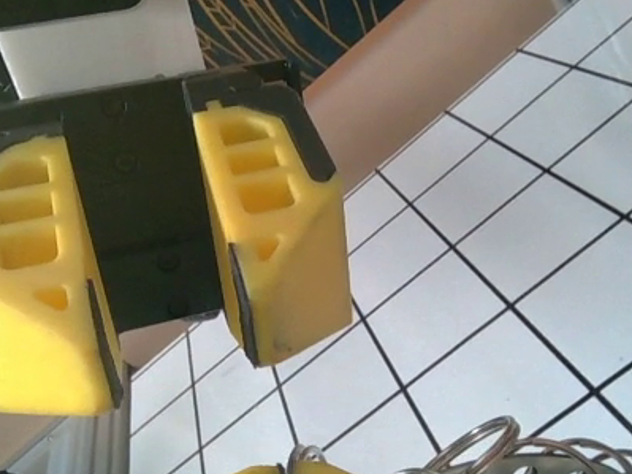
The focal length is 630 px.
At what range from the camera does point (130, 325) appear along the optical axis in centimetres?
17.6

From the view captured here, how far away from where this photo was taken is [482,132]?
2.123 ft

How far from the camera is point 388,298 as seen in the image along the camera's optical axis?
562mm

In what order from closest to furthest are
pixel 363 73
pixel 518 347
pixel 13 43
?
1. pixel 13 43
2. pixel 518 347
3. pixel 363 73

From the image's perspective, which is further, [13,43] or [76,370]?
[13,43]

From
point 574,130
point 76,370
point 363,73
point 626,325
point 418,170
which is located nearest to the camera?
point 76,370

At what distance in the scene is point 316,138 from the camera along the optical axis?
0.14 metres

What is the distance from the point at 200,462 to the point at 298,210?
509mm

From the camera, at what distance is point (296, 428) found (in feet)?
1.71

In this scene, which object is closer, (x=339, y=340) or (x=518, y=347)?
(x=518, y=347)

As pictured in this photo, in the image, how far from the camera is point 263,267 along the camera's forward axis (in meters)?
0.11

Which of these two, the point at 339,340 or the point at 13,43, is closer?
the point at 13,43

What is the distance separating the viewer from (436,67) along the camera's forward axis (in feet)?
2.49

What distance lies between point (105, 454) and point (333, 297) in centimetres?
64.9

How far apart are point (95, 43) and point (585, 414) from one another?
34.1 centimetres

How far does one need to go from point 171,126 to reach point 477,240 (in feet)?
1.37

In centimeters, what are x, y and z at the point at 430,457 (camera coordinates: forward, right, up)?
(41.9, 7.6, -14.8)

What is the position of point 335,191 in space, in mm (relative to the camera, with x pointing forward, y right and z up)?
(125, 4, 9)

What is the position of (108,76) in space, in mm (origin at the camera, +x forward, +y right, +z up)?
(162, -54, 42)

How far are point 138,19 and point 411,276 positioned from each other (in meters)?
0.43

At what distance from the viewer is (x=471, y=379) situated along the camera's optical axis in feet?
1.45

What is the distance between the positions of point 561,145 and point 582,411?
26.0cm

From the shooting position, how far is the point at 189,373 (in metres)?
0.69
